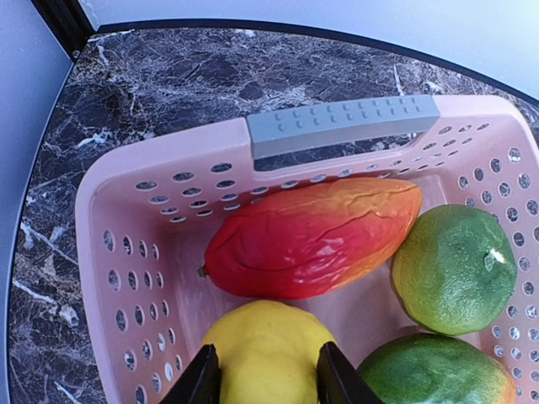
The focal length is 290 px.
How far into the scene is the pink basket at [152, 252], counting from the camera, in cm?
roughly 14 cm
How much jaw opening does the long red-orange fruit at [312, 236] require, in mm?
roughly 50 mm
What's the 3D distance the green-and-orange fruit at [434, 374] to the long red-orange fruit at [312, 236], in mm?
roughly 90 mm
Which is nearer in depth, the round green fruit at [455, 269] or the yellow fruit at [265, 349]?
the yellow fruit
